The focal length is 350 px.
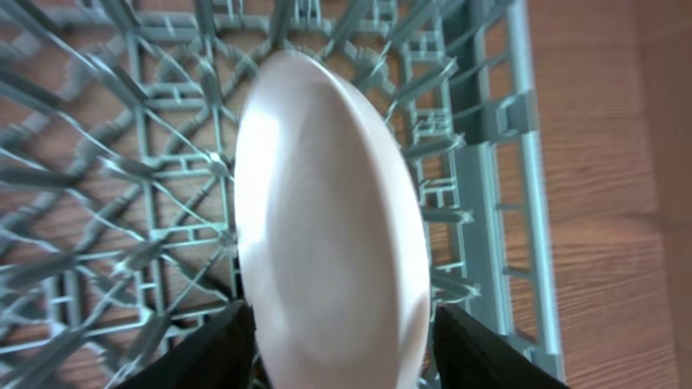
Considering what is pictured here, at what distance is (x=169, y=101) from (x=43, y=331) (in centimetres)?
17.8

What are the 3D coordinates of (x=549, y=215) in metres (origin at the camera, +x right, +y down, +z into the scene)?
(0.220, 0.024, 0.372)

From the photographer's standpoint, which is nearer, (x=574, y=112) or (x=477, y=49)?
(x=477, y=49)

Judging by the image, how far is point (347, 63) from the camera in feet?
0.971

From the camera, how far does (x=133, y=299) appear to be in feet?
0.815

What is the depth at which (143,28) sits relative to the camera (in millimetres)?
253

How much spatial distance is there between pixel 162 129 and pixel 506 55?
25.8cm

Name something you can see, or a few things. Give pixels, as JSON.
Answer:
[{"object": "pink plate", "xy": [325, 217]}]

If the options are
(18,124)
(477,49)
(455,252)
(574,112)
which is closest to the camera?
(18,124)

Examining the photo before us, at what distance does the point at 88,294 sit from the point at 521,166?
1.046 ft

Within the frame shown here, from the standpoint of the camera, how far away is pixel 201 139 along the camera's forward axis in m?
0.264

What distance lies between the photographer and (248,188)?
20.7 centimetres

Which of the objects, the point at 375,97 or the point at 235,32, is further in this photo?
the point at 375,97

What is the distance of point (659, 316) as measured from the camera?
420 millimetres

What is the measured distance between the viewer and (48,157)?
0.236m

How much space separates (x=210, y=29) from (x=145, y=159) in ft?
0.354

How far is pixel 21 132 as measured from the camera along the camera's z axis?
0.231 m

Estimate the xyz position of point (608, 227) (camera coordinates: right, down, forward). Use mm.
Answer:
(303, 40, 397)
